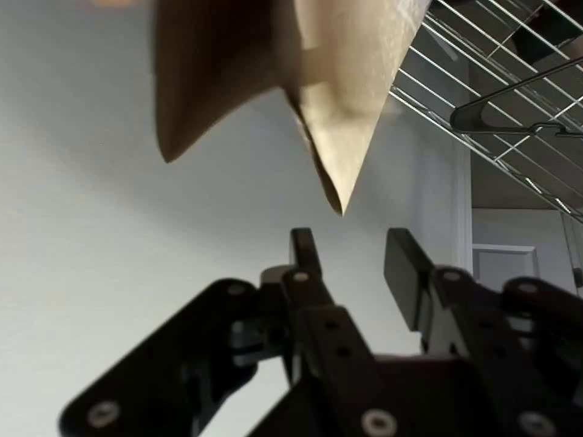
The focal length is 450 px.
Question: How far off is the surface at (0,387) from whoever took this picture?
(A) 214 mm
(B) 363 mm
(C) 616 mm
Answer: (B) 363 mm

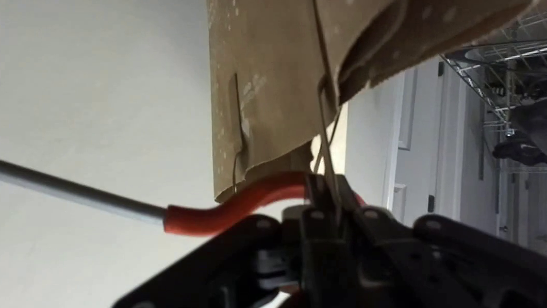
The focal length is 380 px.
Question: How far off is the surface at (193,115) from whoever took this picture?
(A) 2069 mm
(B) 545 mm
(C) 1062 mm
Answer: (B) 545 mm

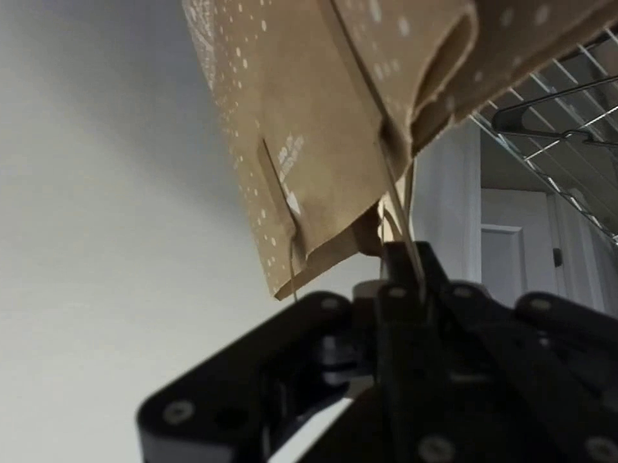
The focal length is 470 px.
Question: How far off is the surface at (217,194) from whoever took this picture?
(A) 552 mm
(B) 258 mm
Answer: (A) 552 mm

